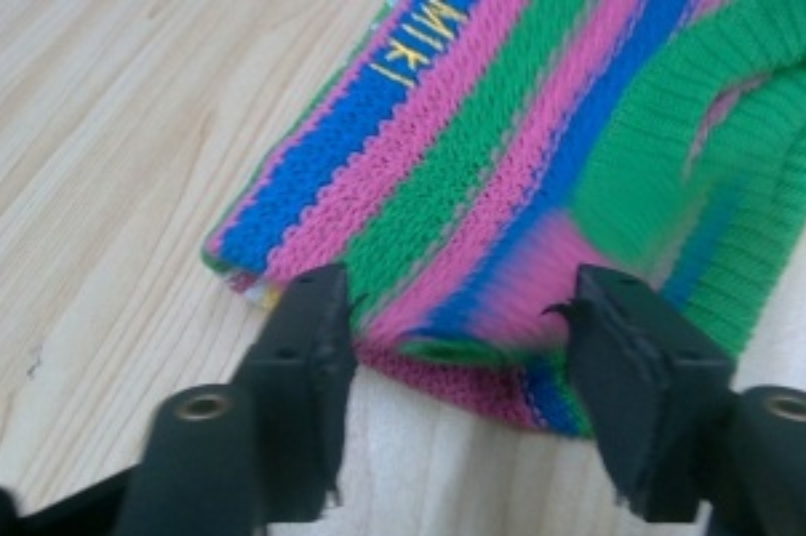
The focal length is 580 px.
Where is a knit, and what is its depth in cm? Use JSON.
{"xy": [535, 140], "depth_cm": 15.1}
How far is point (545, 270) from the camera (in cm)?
12.9
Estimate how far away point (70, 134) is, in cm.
22.1
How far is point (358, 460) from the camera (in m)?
0.142
